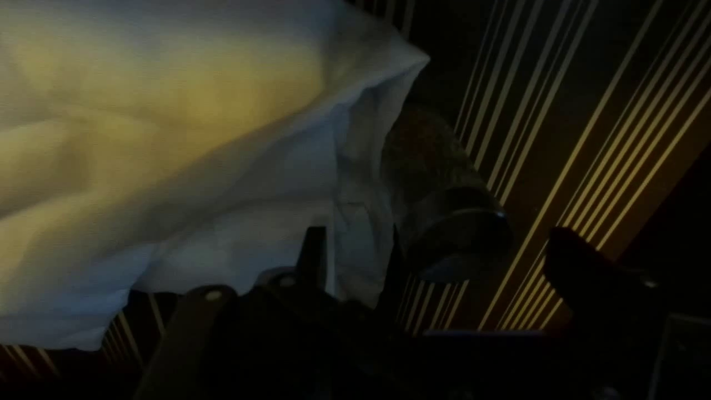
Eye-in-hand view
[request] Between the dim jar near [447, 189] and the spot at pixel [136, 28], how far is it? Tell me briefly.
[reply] About 121 mm apart.
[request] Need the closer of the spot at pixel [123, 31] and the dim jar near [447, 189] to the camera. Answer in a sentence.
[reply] The spot at pixel [123, 31] is nearer the lens.
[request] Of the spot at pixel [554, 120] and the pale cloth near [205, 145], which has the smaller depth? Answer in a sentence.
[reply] That's the pale cloth near [205, 145].
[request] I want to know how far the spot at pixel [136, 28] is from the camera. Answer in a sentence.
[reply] I'd say 131 mm.
